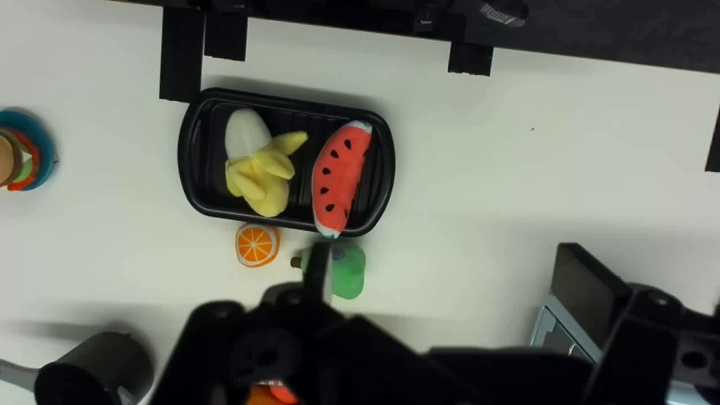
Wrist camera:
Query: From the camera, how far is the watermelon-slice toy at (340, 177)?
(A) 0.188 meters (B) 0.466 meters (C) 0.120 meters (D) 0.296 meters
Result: B
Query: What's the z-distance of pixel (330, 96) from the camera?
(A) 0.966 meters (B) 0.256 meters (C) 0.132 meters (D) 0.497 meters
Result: D
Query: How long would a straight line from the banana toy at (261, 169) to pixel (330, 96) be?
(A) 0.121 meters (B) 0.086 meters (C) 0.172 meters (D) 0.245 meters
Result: A
